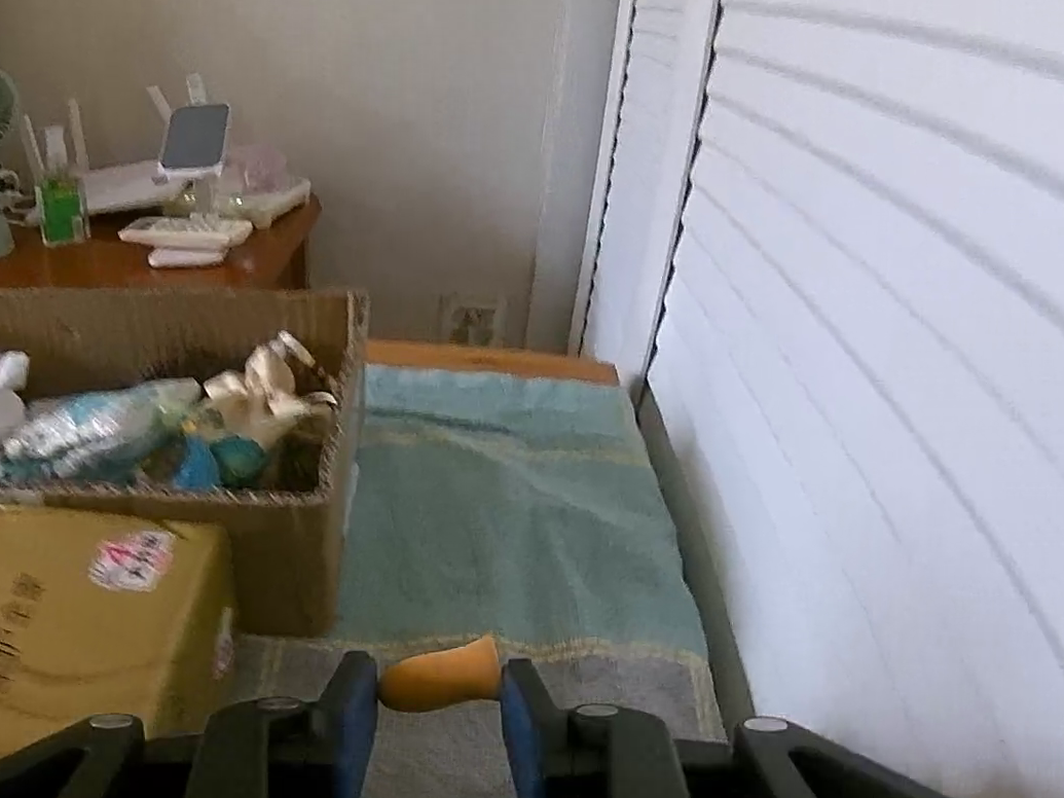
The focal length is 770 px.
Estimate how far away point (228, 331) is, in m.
0.325
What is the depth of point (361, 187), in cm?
88.8
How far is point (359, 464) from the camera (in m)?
0.335
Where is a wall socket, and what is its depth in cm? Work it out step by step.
Location: (468, 318)
Edge pixels: (438, 318), (505, 322)
Apparent size = √((505 − 438)² + (322 − 318)²) = 67 px
Actual size ≈ 8.8 cm
Distance = focal length × actual size ÷ apparent size = 770 × 8.8 ÷ 67 = 101.1 cm
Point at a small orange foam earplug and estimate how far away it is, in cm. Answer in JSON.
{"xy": [434, 680], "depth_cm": 13.7}
